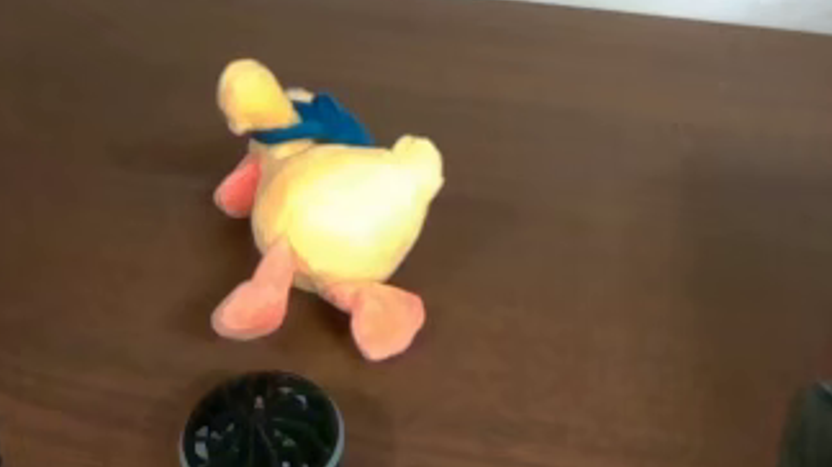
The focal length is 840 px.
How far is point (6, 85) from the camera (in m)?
0.490
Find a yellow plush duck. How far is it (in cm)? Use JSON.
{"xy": [329, 193], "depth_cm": 32.3}
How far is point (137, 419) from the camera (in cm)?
29.7
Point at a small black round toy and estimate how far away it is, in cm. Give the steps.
Pixel: (263, 442)
Edges: (181, 458), (340, 458)
Apparent span = 340 − 181 = 159 px
Actual span ≈ 4.9 cm
Depth = focal length × actual span / apparent span = 840 × 4.9 / 159 = 25.9 cm
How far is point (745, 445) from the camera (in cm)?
29.4
